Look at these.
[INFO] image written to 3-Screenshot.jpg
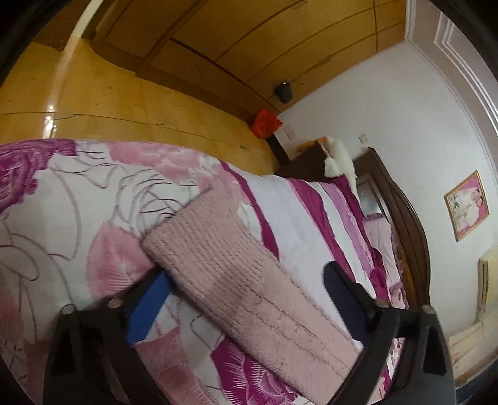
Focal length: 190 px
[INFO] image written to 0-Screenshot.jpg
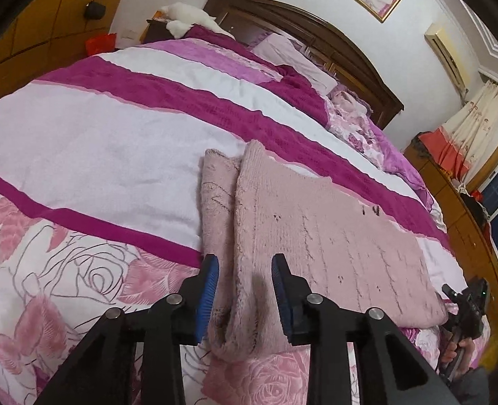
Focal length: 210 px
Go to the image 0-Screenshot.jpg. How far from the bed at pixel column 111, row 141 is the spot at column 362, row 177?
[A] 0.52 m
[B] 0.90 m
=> [A]
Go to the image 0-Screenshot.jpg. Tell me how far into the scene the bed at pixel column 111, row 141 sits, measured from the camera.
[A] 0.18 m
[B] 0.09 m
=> [A]
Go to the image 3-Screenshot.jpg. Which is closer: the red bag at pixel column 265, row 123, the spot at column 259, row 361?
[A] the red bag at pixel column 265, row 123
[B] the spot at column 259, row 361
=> [B]
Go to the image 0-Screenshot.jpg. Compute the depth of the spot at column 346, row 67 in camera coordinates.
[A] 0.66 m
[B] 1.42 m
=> [B]
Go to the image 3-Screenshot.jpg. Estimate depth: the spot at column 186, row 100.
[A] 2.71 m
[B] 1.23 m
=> [B]
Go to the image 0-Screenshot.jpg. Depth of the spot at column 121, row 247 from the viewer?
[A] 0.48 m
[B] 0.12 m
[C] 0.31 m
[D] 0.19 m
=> [B]
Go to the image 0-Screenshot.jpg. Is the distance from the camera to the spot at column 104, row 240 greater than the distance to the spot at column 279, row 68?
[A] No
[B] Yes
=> [A]
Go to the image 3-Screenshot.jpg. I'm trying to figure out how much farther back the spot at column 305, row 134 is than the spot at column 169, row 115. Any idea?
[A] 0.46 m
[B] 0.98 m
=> [B]
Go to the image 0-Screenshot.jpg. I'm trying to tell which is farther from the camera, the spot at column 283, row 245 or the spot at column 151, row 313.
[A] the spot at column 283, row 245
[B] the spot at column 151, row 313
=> [A]
